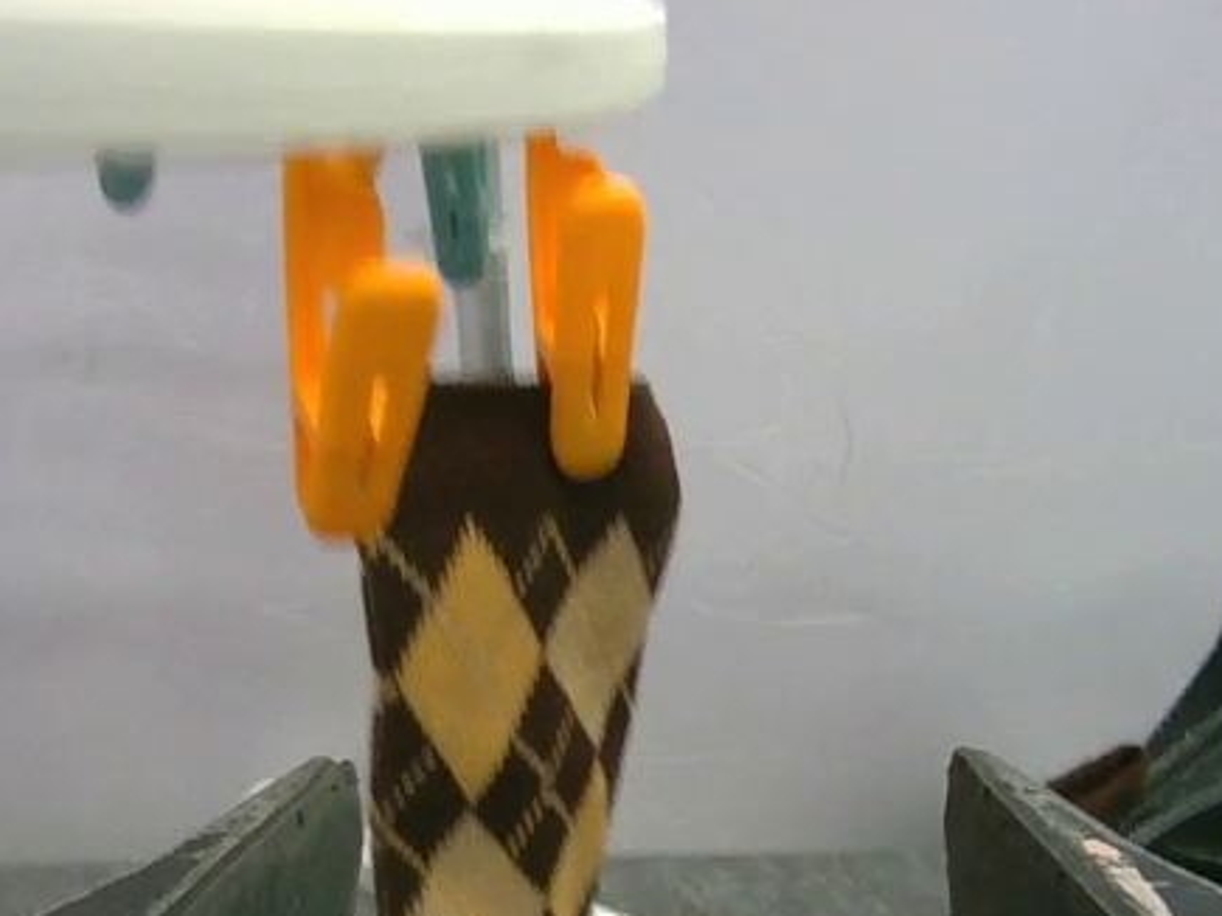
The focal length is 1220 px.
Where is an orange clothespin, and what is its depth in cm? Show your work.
Location: (582, 200)
Edge pixels: (585, 153), (585, 476)
Size in the image = 476 - 153 = 323 px
True size ≈ 5.9 cm
Distance from the camera = focal length · true size / size in the image = 1220 · 5.9 / 323 = 22.3 cm
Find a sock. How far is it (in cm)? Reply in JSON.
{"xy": [518, 557], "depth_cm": 23.6}
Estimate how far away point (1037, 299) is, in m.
0.662
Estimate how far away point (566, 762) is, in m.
0.263
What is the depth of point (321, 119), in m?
0.152
